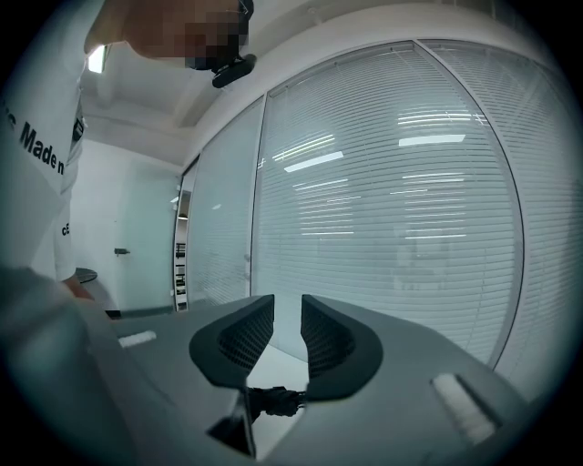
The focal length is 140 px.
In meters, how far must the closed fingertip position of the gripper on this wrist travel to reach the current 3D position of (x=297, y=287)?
0.497

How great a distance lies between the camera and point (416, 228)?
352mm

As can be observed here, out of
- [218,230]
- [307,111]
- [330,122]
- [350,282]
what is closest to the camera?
[350,282]

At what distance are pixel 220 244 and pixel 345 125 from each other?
1061 mm

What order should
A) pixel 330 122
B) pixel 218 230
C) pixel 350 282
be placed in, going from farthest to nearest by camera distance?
pixel 218 230
pixel 330 122
pixel 350 282

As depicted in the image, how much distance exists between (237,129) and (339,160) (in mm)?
1129

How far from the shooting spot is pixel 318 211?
1.811 ft

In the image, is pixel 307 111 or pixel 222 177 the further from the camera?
pixel 222 177

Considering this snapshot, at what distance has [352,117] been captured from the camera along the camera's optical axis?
496 mm

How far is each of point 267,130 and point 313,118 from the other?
353 mm

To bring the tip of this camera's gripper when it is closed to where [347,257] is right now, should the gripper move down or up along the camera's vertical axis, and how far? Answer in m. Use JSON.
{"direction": "down", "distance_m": 0.041}

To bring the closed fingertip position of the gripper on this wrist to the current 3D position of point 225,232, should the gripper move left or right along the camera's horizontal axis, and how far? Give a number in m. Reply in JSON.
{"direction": "left", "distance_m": 0.465}

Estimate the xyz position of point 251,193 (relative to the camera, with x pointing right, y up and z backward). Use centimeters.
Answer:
(-23.5, 22.5, -78.8)

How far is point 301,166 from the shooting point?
62.0cm

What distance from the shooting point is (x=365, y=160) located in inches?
18.16

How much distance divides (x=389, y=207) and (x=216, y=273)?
1.146 m

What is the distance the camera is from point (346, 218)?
0.486 meters

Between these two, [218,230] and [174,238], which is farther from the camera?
[174,238]

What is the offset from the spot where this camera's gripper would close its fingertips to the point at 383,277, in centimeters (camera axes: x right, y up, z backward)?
(31.2, -10.1, -28.9)

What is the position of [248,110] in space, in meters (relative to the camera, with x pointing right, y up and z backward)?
(-0.419, 1.171, -1.051)

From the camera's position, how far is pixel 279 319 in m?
0.596

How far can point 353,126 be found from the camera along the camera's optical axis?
493mm

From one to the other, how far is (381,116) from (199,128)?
3.321 metres

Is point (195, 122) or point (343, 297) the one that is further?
point (195, 122)

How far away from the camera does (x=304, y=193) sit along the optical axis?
23.45 inches

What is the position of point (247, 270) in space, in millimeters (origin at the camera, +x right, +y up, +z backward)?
(-248, -225, -739)

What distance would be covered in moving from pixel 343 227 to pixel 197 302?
1601 millimetres
